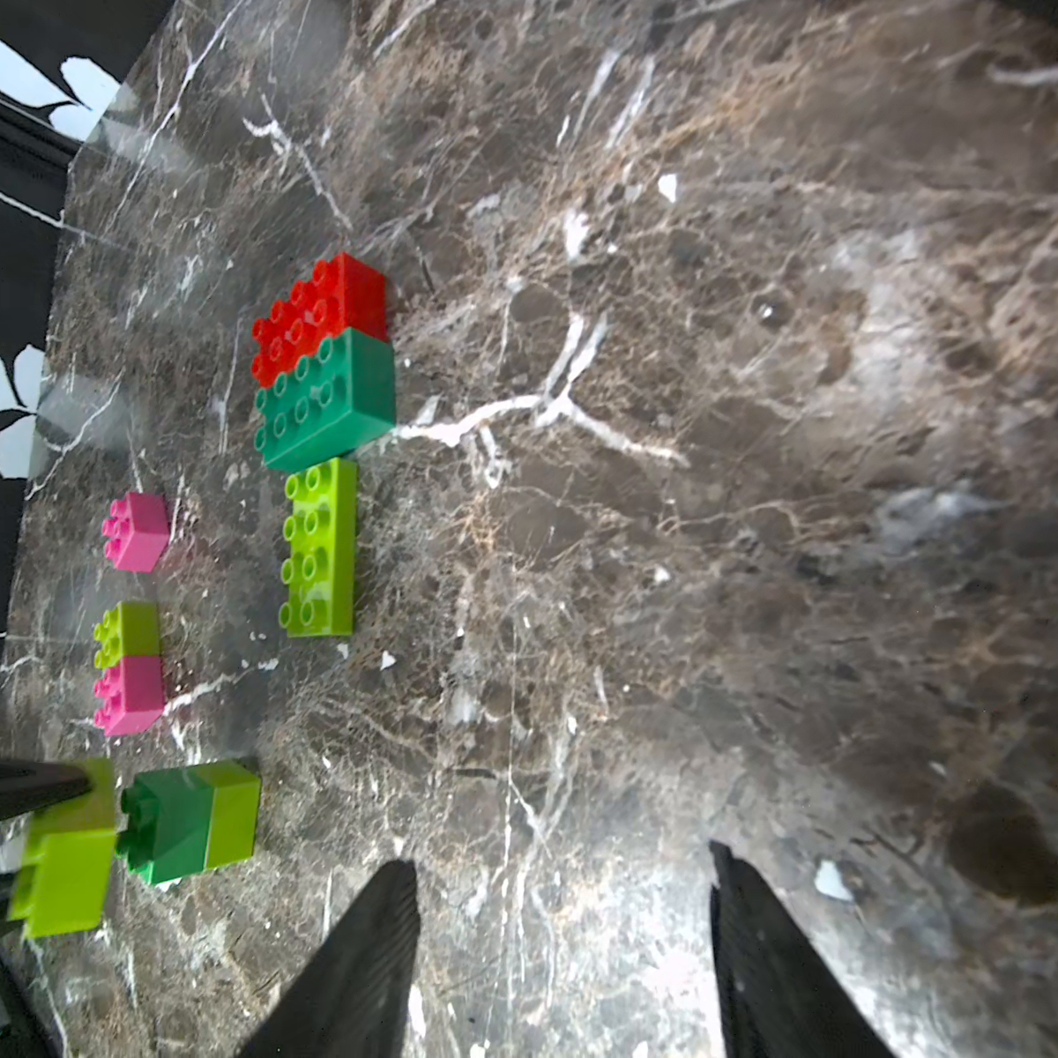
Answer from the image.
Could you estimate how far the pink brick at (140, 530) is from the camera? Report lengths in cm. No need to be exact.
34 cm.
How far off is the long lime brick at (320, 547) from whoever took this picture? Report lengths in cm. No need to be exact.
23 cm.
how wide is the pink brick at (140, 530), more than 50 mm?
Nope.
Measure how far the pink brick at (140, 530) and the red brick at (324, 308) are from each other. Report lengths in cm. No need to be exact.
21 cm.
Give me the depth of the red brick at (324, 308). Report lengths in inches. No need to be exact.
9 in.
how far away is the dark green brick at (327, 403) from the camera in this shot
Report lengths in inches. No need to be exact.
8 in.
